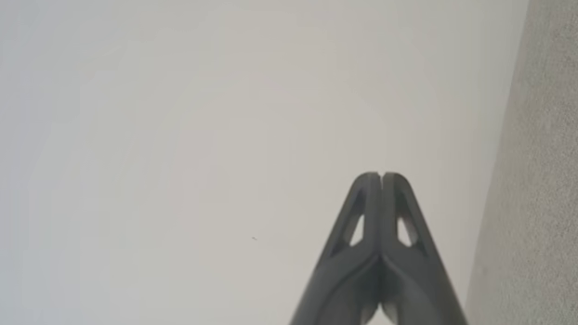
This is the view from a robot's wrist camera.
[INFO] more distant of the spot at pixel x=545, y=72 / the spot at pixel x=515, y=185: the spot at pixel x=515, y=185
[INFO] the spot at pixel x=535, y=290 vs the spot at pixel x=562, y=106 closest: the spot at pixel x=562, y=106
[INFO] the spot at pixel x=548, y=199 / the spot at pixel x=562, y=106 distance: 6 cm
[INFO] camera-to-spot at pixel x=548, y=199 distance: 28 cm
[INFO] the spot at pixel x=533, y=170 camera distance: 30 cm
